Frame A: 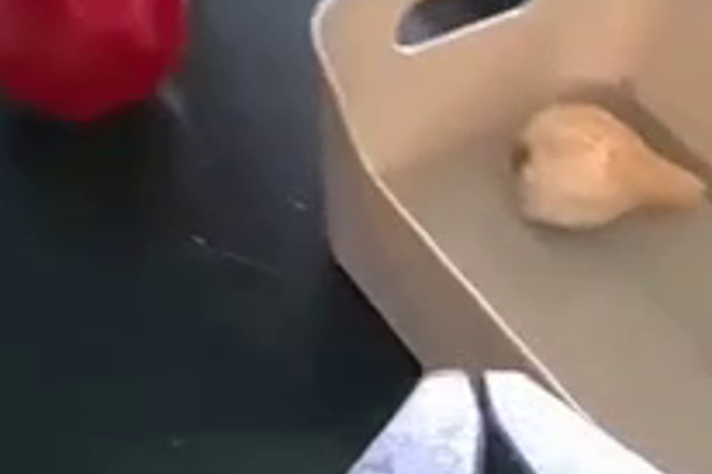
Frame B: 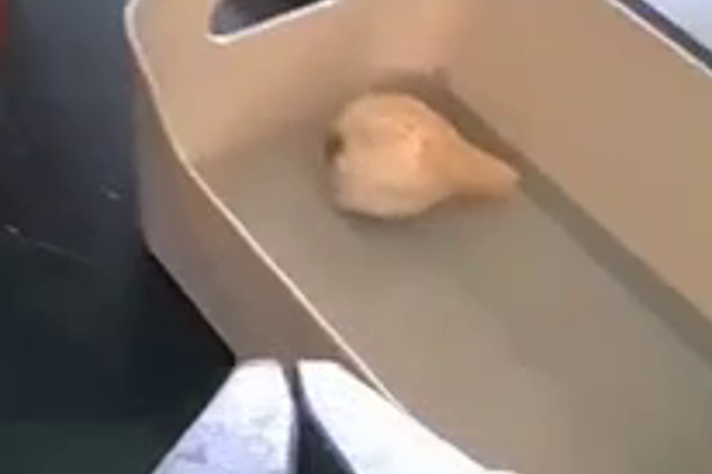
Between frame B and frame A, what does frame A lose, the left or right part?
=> right
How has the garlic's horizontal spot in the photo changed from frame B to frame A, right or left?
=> right
